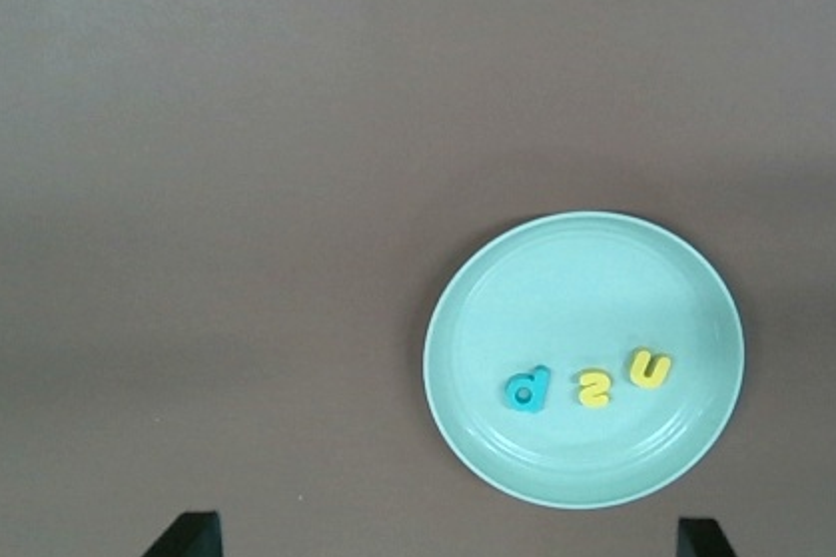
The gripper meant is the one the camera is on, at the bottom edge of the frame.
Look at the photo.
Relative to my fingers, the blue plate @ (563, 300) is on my right.
